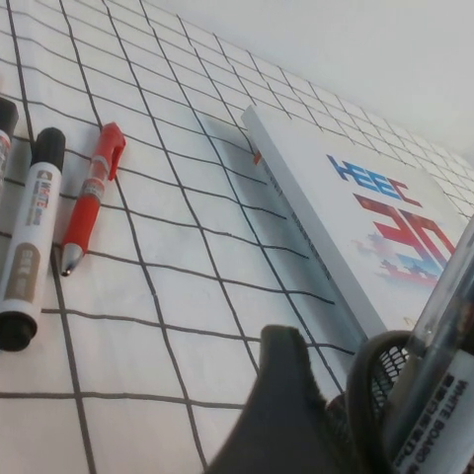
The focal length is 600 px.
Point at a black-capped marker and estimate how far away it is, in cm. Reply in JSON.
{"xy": [16, 310], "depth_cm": 20.8}
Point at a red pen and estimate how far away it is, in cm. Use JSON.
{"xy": [104, 163], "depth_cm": 31.9}
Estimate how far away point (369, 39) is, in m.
0.723
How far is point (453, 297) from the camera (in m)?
0.155
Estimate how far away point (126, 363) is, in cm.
23.7
